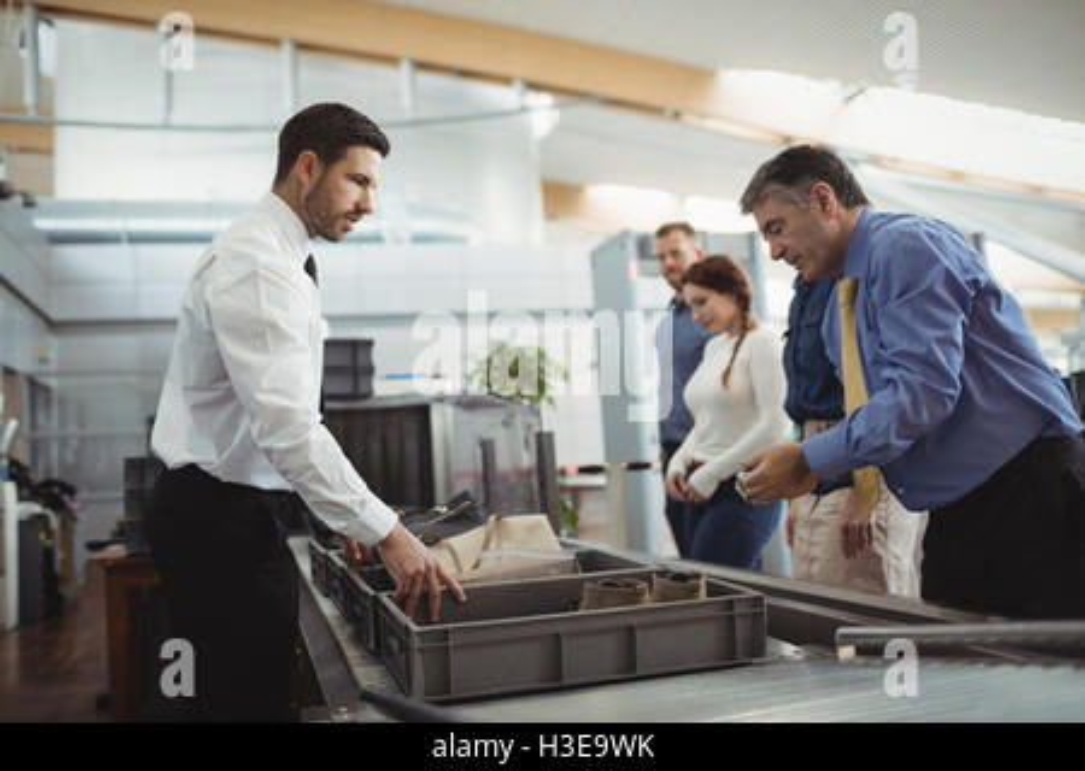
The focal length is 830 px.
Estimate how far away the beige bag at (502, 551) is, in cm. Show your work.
Edge pixels: (431, 551), (560, 540)
Real span ≈ 18.7 cm
Span in pixels = √((560 - 431)² + (551 - 540)²) = 129 px
Depth = focal length · real span / span in pixels = 830 · 18.7 / 129 = 120.3 cm
